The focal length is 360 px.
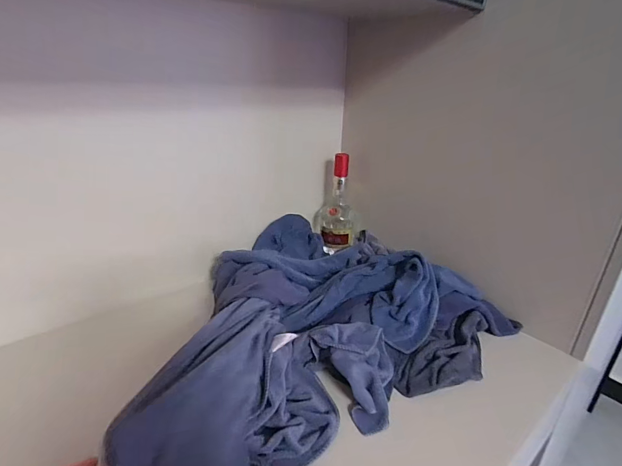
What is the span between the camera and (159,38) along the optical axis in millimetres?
751

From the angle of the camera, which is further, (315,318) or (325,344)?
(315,318)

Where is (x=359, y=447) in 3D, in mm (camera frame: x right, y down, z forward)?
(92, 405, 682)

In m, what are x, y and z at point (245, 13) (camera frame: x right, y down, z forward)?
(-0.138, -0.463, 0.768)

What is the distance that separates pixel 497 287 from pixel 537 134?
31.9 cm

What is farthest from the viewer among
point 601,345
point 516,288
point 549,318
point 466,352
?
point 601,345

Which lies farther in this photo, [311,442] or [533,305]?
[533,305]

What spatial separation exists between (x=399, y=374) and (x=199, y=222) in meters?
0.573

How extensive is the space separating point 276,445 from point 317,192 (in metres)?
0.604

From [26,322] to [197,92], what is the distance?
0.560 m

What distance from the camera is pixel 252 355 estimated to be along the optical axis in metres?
0.440

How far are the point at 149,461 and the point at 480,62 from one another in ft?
2.674

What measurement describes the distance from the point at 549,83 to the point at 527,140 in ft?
0.323

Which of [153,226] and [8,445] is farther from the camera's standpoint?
[153,226]

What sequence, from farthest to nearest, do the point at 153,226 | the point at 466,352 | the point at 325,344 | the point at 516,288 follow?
the point at 153,226 → the point at 516,288 → the point at 466,352 → the point at 325,344

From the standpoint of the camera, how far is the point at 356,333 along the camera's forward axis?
54.5 centimetres

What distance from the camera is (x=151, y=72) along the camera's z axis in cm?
77.6

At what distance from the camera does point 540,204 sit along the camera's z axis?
0.648 meters

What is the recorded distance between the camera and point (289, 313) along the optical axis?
2.042ft

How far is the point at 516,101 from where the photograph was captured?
0.674 metres

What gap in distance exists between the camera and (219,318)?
1.563 feet

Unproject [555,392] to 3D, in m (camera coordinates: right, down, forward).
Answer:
(0.407, 0.265, 0.595)

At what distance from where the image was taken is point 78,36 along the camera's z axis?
69.0 centimetres
